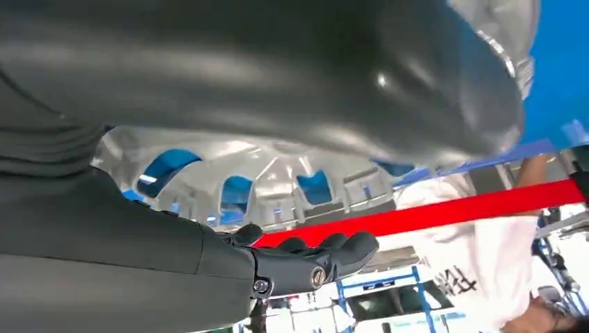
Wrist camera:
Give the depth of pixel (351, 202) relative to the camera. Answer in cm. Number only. 39.5
